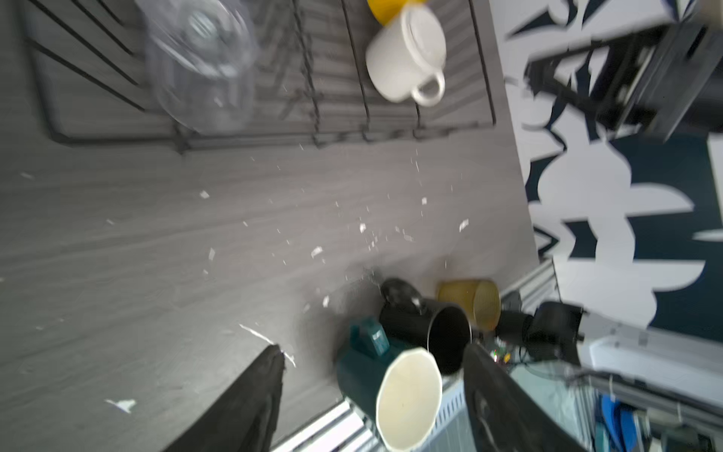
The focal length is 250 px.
If the end effector travels 40cm straight along where it's pointed, does it stop short of the white mug at (x=408, y=49)?
no
Should the jaws be shifted right to match up with the white mug at (x=408, y=49)?
yes
In the gripper's own coordinates, how far up or down is the white mug at (x=408, y=49) from its approach axis, in cm?
12.0cm up
